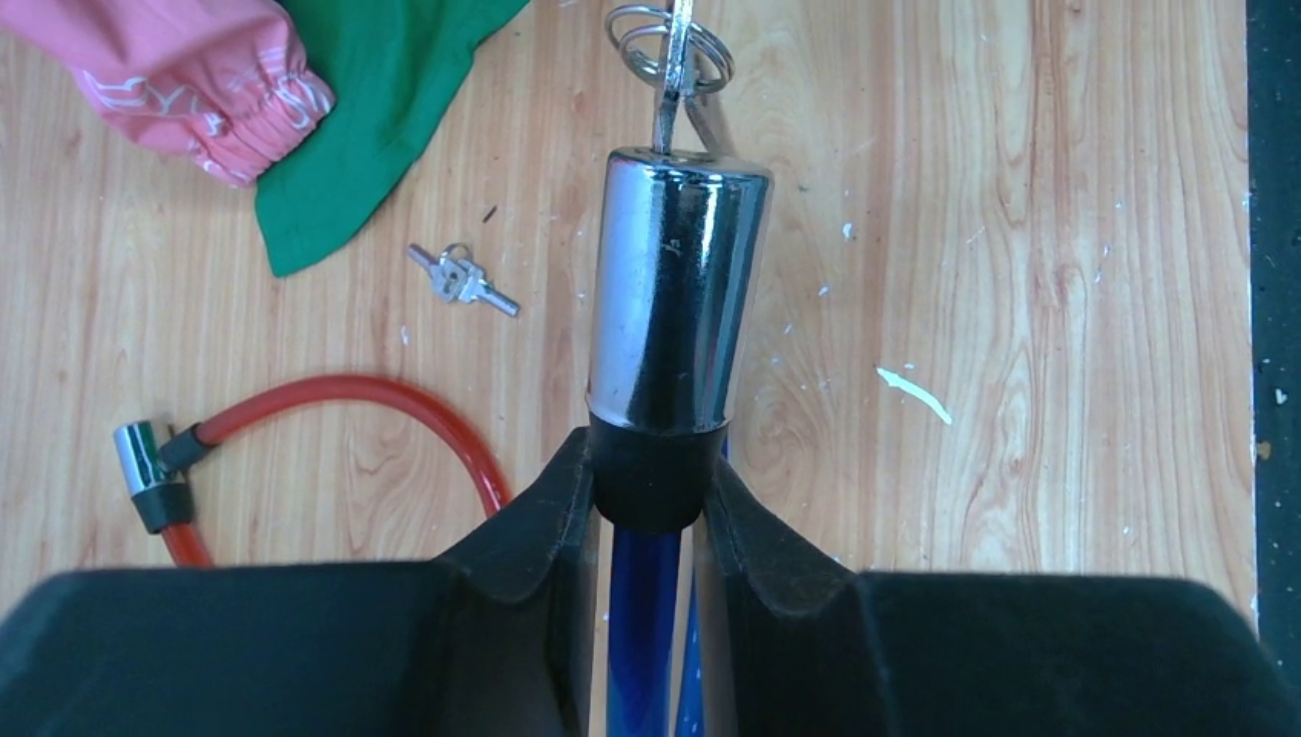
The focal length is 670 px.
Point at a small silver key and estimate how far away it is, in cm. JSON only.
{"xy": [457, 277], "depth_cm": 32.1}
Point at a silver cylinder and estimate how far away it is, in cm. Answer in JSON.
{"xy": [685, 215], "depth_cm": 8.8}
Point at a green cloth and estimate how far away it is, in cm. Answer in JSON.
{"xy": [390, 46], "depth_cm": 33.1}
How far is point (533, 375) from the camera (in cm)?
31.0
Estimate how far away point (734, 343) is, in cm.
10.0
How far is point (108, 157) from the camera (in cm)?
40.8
